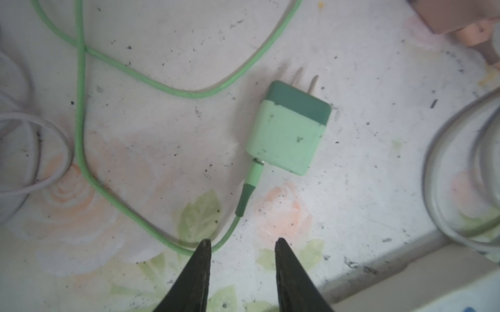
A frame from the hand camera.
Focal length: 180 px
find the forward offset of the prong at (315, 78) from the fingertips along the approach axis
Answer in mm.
about 77mm
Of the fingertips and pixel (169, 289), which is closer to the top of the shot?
the fingertips
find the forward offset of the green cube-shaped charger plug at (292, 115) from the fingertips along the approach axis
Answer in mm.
about 40mm
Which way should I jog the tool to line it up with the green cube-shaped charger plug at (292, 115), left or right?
right
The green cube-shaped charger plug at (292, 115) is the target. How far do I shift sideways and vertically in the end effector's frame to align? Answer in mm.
29mm right, 59mm up
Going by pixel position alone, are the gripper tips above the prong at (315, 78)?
no
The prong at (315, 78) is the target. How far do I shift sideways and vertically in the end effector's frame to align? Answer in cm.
5.2cm right, 7.4cm up
